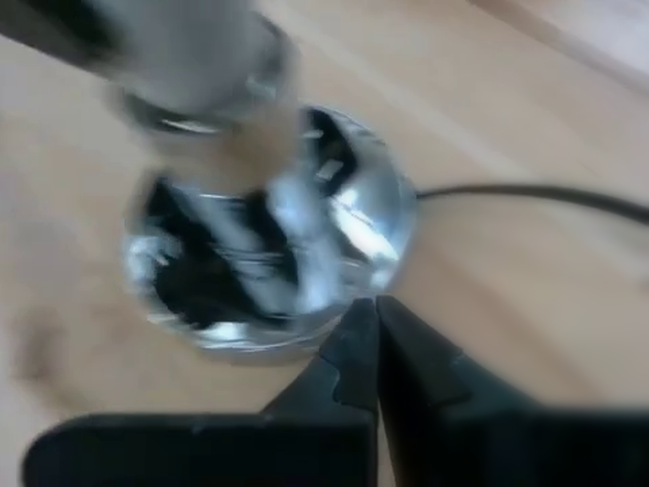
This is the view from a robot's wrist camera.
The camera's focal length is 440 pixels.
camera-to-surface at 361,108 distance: 19 centimeters.
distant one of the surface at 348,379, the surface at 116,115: The surface at 116,115.
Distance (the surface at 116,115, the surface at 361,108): 11 centimeters.
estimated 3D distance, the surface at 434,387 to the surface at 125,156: 17 centimeters.
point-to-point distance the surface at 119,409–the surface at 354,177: 10 centimeters.
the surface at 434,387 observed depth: 6 centimeters.
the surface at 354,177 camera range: 15 centimeters.
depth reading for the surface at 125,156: 19 centimeters.
